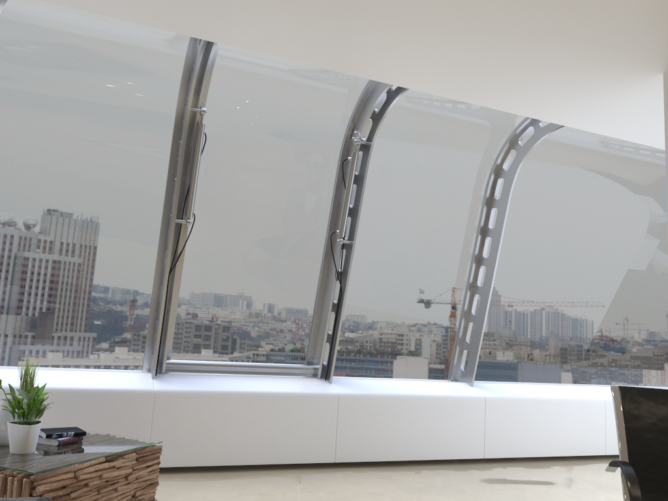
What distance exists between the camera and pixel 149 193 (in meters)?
4.72

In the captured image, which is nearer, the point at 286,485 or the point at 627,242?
the point at 286,485

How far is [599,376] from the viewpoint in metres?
6.80

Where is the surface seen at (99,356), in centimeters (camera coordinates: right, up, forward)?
(-195, -88, 480)

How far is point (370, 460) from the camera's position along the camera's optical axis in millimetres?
5075

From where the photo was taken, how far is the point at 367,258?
5498 millimetres

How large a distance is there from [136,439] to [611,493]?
12.2ft

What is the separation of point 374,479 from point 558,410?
2.32 m

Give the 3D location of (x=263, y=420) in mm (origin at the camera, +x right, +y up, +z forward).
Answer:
(-577, -1399, 4761)

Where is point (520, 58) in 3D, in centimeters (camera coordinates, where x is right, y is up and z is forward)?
(116, 120, 360)

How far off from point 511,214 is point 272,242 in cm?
254

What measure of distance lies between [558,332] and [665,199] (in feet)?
6.50

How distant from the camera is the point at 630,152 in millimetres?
5989

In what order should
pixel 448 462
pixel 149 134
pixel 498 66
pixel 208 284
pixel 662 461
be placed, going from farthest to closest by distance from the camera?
1. pixel 448 462
2. pixel 208 284
3. pixel 149 134
4. pixel 498 66
5. pixel 662 461

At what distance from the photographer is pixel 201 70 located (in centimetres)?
446

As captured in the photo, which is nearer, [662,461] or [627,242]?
[662,461]

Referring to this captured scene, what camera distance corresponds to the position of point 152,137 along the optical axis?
4654 mm

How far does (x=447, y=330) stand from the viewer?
5.95m

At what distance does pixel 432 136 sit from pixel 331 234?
132 centimetres

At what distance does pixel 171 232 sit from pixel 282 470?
215 cm

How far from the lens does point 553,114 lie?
4.44 meters

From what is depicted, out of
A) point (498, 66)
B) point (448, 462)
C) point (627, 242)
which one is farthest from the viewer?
point (627, 242)

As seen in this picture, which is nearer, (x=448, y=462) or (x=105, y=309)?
(x=105, y=309)
